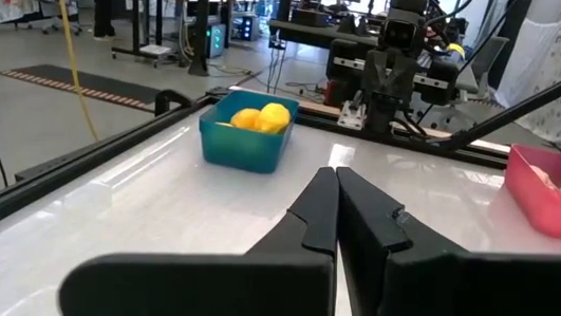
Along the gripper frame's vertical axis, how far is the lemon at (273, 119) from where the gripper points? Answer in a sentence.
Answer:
It's 106 mm down.
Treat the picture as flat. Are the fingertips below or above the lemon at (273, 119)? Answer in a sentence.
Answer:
In the picture, the fingertips are below the lemon at (273, 119).
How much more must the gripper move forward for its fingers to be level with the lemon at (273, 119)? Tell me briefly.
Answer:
388 mm from the fingertips.
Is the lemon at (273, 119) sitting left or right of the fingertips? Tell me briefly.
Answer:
left
